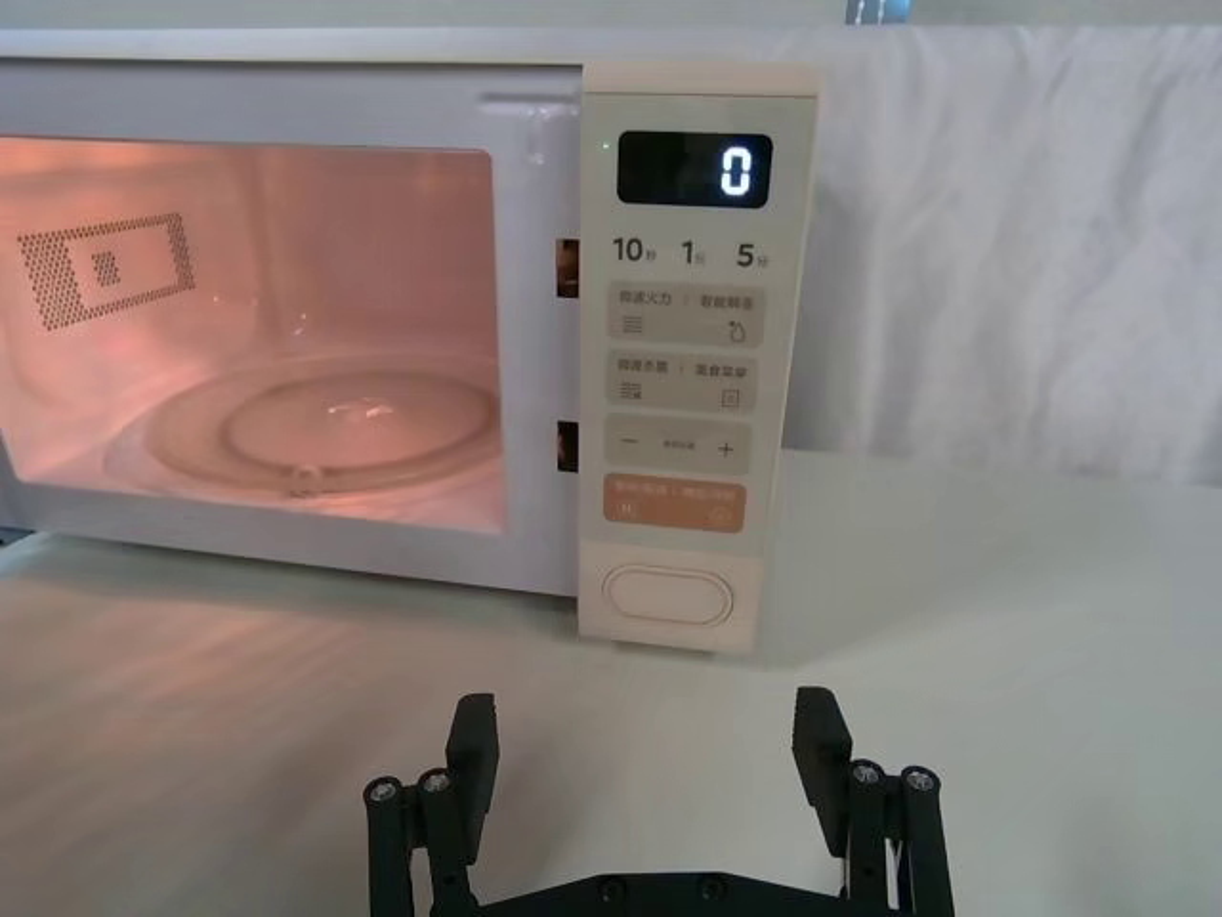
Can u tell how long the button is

0.057m.

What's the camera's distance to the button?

Depth: 0.333m.

